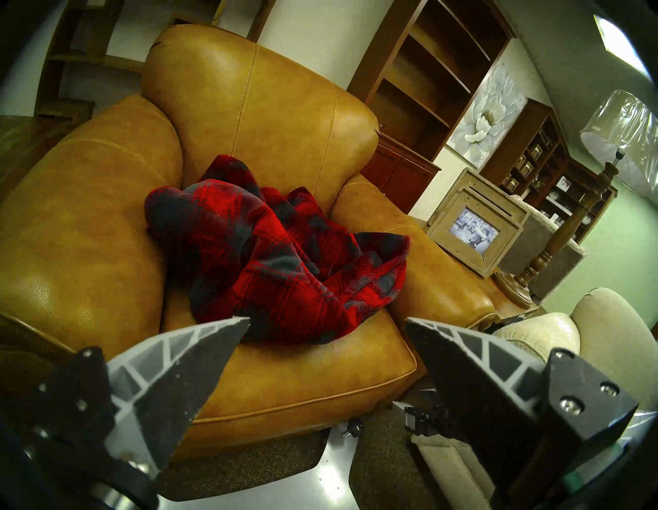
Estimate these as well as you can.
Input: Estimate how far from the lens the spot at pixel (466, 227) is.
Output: 946 mm
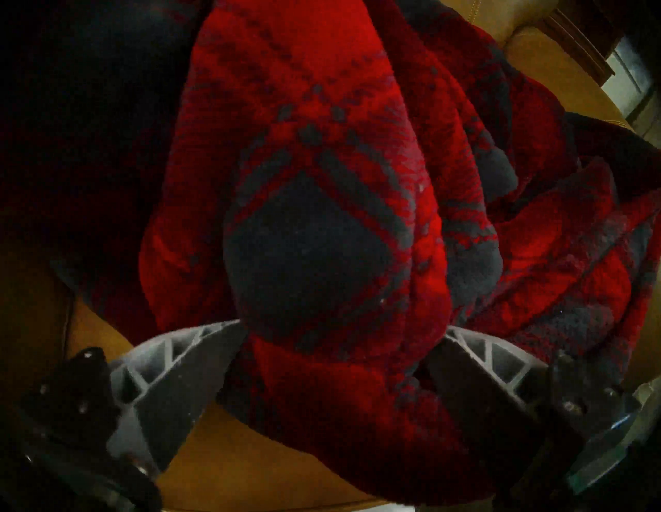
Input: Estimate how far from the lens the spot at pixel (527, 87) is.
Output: 188 mm
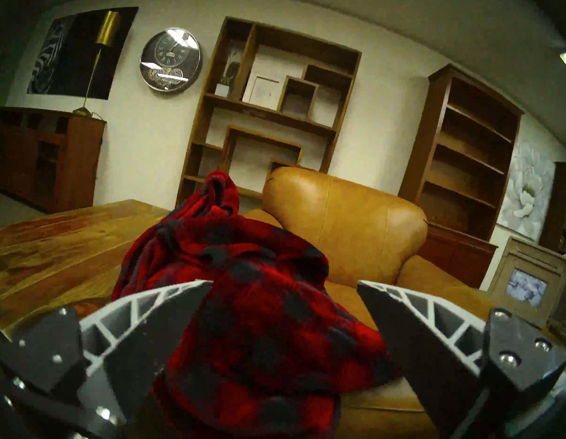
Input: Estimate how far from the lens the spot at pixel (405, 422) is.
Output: 384 mm
